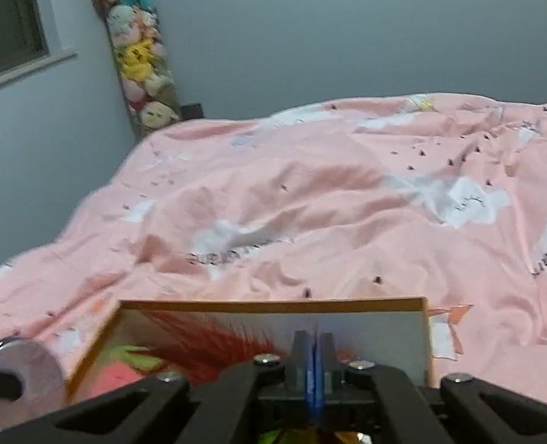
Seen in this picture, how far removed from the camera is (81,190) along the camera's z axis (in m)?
2.005

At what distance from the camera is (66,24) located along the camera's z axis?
74.38 inches

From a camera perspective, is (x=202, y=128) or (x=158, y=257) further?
(x=202, y=128)

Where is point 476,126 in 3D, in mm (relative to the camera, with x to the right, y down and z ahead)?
(421, -204, 863)

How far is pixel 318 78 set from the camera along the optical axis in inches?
84.30

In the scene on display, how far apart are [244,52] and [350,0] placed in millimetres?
602

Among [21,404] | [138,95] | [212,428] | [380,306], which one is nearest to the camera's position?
[212,428]

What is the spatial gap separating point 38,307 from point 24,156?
126.9cm

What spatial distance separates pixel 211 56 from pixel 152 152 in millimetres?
1206

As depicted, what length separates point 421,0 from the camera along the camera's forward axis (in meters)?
1.790

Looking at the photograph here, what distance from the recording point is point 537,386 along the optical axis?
317 millimetres

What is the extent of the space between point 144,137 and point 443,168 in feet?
6.351

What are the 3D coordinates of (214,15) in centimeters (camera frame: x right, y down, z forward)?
(-32.1, -105.7, 213.1)

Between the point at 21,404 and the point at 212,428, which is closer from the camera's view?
the point at 212,428

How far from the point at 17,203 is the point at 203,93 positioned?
1173mm

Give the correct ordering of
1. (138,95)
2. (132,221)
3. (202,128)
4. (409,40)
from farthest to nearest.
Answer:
(138,95) → (409,40) → (202,128) → (132,221)

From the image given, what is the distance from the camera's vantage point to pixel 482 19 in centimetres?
173.3

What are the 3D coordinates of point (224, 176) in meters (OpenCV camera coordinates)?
(-0.082, -0.075, 0.746)

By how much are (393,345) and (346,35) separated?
6.268 feet

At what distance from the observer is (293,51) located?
211.0 cm

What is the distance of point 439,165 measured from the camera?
30.35 inches

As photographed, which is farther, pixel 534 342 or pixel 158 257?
pixel 158 257

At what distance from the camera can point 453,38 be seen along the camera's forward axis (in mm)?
1826
